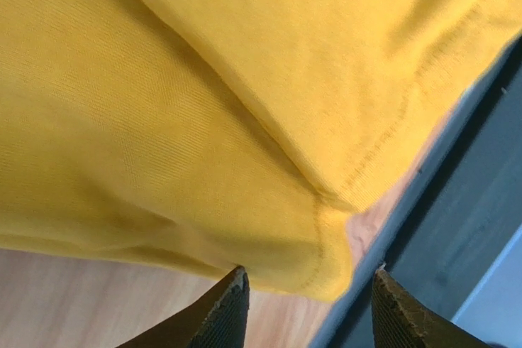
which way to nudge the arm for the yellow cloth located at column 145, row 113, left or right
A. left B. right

A

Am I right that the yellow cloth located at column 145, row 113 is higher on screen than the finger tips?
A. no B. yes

B

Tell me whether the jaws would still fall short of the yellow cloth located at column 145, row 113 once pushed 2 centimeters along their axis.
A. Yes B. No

B

